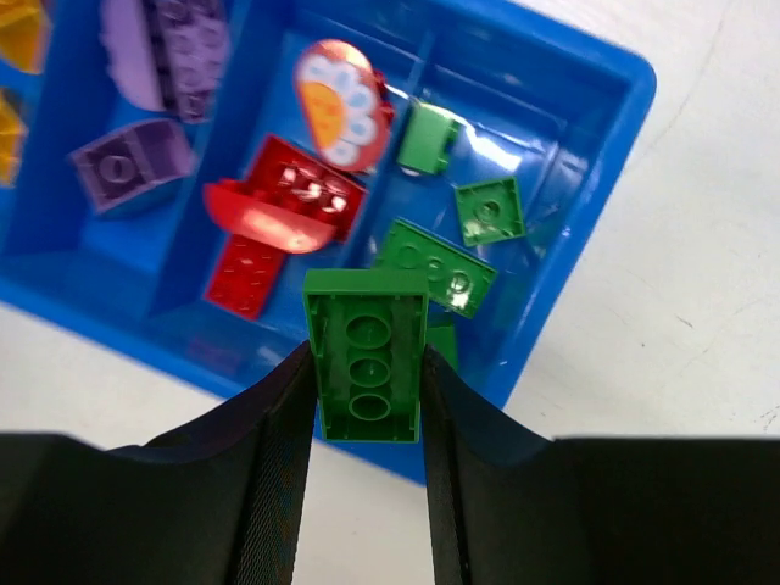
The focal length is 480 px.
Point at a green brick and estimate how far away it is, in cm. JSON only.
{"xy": [367, 316], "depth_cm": 12.8}
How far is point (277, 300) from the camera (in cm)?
28.8
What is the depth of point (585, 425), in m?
0.294
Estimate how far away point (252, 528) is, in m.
0.076
